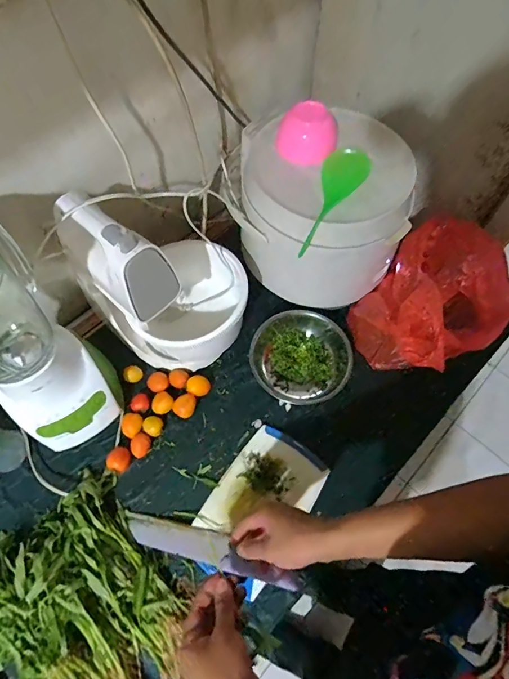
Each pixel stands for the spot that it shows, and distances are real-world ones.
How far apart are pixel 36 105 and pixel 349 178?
481 mm

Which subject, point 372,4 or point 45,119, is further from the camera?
point 372,4

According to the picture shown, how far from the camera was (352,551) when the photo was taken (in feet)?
1.524

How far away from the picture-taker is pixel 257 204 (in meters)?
0.653

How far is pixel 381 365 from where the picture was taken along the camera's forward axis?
76.8cm

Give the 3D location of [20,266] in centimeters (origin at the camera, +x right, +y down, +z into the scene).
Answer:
(-31.1, -9.8, 53.4)

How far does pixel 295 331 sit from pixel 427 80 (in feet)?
1.803

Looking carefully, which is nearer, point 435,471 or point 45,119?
point 45,119

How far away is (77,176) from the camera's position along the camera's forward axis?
2.186 ft

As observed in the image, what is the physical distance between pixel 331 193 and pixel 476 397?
4.126ft

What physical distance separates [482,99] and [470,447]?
1.174 m

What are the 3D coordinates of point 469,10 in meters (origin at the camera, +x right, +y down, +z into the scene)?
(0.341, -0.521, 0.635)

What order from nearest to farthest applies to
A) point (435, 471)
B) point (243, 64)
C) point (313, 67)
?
point (243, 64) → point (313, 67) → point (435, 471)

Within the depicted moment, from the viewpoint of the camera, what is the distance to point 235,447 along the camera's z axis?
0.708 m

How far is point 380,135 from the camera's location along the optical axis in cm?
67.4

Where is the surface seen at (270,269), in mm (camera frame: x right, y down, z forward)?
(29, -127, 735)

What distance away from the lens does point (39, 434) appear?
25.10 inches

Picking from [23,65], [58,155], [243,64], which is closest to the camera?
[23,65]

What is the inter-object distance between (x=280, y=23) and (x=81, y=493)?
884 mm

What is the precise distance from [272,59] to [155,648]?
100.5 cm

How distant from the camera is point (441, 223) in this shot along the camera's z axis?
705mm

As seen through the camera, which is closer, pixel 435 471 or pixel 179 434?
pixel 179 434

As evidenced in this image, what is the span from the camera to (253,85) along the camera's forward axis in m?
0.781
